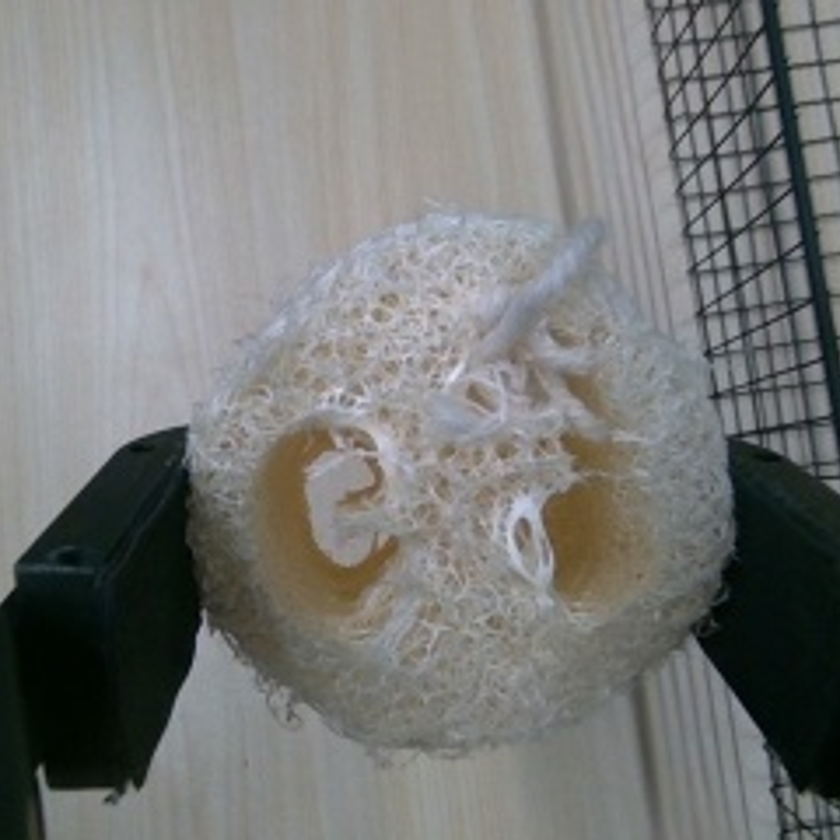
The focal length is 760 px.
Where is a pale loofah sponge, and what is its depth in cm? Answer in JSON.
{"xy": [463, 526], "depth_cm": 7.2}
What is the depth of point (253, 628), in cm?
8.0
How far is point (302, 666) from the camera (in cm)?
7.7
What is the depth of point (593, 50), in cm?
25.4
